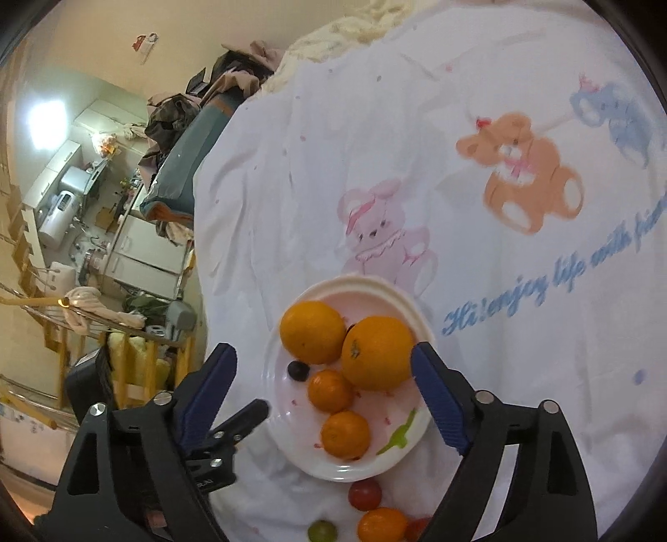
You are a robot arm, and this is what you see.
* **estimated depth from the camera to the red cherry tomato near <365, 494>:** 6.2 inches
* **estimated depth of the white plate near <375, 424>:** 7.8 inches
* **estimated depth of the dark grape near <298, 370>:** 10.2 inches
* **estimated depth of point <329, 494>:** 7.4 inches
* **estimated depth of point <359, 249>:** 10.5 inches
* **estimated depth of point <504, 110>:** 6.9 inches
